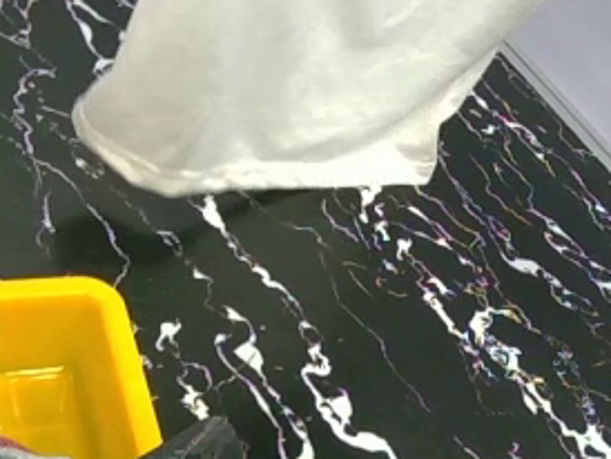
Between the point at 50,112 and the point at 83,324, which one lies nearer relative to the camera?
the point at 83,324

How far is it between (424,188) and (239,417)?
26.3 centimetres

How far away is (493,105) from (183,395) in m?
0.426

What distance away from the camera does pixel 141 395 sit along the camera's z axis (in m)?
0.413

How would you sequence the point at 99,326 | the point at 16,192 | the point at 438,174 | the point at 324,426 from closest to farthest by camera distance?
the point at 99,326 < the point at 324,426 < the point at 16,192 < the point at 438,174

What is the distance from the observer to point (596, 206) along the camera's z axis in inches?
29.02

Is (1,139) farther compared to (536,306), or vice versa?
(536,306)

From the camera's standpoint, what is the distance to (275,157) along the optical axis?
1.945ft

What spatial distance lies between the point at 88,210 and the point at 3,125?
7.9cm

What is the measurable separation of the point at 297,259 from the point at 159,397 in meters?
0.143

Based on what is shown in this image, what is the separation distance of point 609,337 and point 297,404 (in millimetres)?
268

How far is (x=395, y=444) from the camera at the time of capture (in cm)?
51.2

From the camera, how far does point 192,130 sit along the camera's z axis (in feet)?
1.740

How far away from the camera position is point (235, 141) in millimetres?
563

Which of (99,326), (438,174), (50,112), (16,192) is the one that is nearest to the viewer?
(99,326)

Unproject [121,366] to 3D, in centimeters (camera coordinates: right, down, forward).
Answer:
(-8.5, 6.5, 42.1)

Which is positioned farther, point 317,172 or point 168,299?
point 317,172

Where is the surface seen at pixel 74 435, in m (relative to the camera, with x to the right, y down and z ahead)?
(-0.115, 0.105, 0.453)

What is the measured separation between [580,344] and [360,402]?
196mm

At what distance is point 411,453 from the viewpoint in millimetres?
511

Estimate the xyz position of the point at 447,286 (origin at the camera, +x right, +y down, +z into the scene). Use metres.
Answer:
(0.101, 0.040, 0.614)

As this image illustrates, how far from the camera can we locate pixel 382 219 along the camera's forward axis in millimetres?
637

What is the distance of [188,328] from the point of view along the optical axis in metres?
0.523
